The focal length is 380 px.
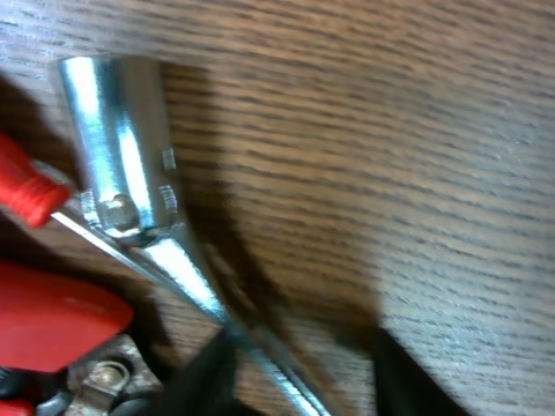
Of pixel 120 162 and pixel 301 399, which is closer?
pixel 120 162

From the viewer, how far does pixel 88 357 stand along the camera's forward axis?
0.094 meters

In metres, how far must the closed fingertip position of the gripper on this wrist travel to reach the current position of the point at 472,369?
0.048

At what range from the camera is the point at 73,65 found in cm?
6.5

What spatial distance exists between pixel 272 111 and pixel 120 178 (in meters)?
0.032

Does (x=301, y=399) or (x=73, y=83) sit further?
(x=301, y=399)

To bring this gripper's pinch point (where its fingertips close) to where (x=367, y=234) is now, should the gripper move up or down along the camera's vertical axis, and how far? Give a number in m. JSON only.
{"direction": "up", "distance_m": 0.028}

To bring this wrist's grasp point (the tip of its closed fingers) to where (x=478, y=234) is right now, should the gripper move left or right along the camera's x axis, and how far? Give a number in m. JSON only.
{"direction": "right", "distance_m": 0.041}

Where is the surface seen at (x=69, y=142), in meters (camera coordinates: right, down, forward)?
(-0.043, -0.014, 0.081)

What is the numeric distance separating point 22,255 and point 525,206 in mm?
117

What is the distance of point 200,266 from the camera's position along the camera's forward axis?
85 mm

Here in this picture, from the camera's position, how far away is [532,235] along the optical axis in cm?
8.5

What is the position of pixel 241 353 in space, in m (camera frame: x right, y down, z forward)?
(-0.009, 0.037, 0.097)

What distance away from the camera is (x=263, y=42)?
0.240ft

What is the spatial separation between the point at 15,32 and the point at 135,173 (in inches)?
1.42

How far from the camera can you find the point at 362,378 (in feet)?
0.330

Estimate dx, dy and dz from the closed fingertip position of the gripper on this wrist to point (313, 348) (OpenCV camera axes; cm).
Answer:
(0.3, 0.2, 0.3)

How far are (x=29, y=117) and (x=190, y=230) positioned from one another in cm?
3.9

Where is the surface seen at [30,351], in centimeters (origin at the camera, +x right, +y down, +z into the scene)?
(-5.4, 3.2, 8.6)

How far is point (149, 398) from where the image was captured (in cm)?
9.9

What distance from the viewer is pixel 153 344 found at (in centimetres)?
9.8

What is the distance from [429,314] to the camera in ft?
0.305

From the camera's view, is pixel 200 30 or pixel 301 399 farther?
pixel 301 399

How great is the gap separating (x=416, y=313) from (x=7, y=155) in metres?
0.096

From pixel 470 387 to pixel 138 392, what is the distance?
90 mm
